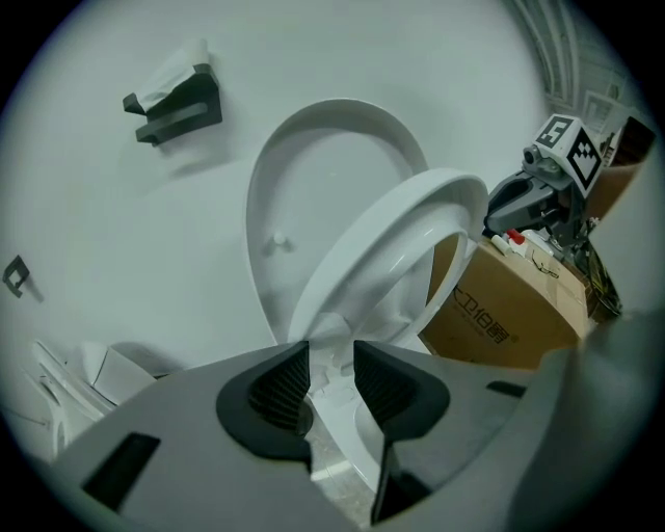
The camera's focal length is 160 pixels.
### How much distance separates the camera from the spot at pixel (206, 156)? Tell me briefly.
Roughly 0.24m.

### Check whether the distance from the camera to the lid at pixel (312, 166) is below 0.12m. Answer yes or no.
no

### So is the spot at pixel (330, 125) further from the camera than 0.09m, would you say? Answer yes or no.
yes

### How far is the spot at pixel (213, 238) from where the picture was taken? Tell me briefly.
Looks like 0.36m.

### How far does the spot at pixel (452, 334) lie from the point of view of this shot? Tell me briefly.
The camera is 0.66m from the spot at pixel (452, 334).

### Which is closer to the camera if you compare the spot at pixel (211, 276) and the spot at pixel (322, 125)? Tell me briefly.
Looks like the spot at pixel (322, 125).

